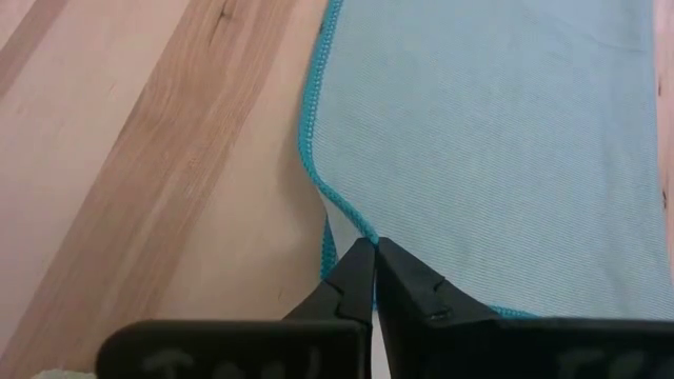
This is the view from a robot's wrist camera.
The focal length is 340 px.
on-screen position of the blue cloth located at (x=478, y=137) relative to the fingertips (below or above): above
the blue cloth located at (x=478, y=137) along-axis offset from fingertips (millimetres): 72
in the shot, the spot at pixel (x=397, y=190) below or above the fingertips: above
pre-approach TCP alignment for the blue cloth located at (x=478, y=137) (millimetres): 59 right, then 22 up
